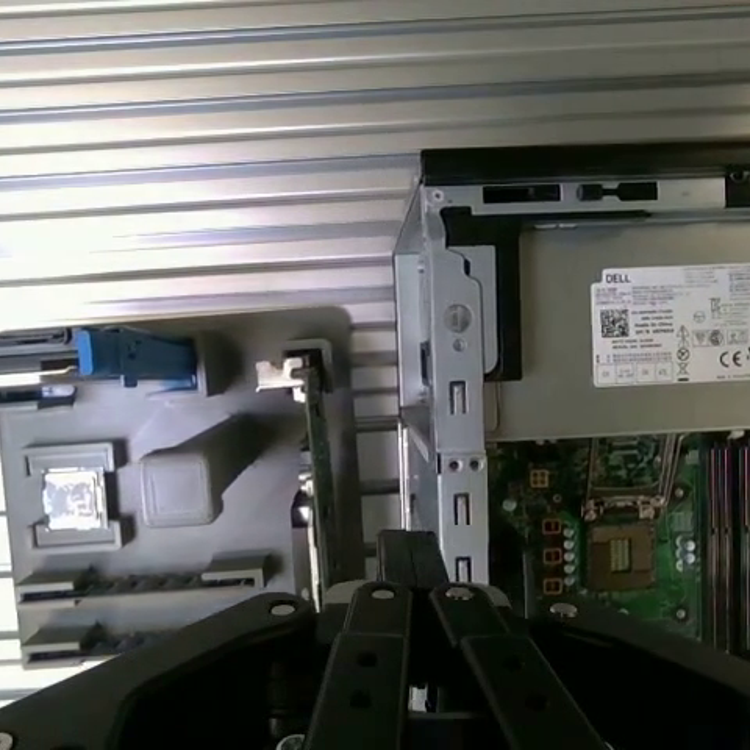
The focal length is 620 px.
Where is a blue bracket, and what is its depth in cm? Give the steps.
Location: (132, 355)
Endpoints: (135, 330), (135, 385)
Apparent span = 385 - 330 = 55 px
Physical span ≈ 2.3 cm
Distance from the camera = focal length × physical span / apparent span = 620 × 2.3 / 55 = 25.9 cm
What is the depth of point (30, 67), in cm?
36.8
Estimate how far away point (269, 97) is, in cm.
36.9
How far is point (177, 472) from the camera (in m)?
0.235
